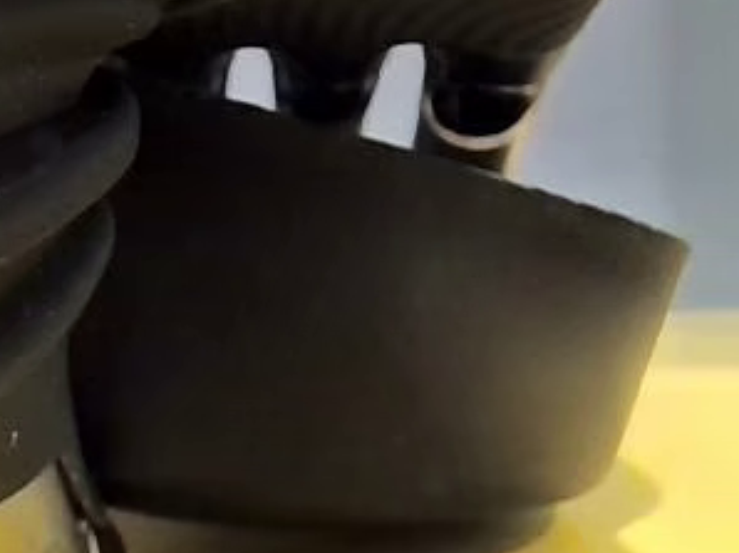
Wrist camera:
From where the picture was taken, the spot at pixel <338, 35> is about 0.093 m away.
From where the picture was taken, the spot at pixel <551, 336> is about 0.119 m away.
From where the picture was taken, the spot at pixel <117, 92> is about 0.062 m away.
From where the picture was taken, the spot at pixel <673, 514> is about 0.165 m away.
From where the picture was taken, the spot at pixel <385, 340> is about 0.102 m away.
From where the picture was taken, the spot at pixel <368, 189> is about 0.096 m away.
